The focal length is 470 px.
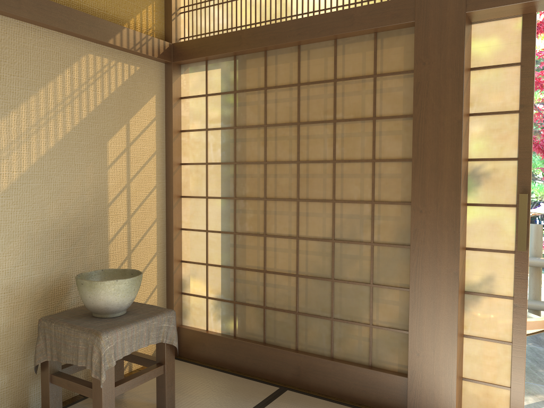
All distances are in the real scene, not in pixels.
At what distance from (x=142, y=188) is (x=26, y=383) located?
141cm

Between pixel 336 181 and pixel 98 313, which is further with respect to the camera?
pixel 336 181

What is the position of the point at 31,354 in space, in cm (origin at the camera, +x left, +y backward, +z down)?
(138, -270, 86)

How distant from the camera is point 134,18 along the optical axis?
10.7 ft

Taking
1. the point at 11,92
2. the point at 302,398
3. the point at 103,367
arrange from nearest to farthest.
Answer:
the point at 103,367, the point at 11,92, the point at 302,398

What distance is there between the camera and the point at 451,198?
2.50 metres

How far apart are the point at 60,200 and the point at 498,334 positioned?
2634mm

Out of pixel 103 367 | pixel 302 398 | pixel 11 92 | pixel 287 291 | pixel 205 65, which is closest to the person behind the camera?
pixel 103 367

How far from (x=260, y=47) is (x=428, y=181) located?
1.40 metres

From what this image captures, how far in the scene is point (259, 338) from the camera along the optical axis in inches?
130

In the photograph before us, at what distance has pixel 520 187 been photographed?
8.19 ft

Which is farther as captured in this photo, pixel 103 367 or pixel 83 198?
pixel 83 198

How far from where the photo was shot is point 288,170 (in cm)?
312

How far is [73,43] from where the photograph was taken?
2875 mm

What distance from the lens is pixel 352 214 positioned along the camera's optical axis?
290 centimetres

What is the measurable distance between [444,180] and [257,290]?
1.47 m

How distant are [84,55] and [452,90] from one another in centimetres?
220

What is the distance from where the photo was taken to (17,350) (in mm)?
2636

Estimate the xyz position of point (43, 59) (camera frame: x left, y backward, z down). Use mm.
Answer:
(1314, -2713, -831)

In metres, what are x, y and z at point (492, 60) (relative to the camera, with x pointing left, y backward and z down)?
(-1.20, -2.55, -0.78)

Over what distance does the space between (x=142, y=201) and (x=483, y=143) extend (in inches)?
89.0

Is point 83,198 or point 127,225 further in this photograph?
point 127,225

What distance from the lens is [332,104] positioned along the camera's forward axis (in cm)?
293
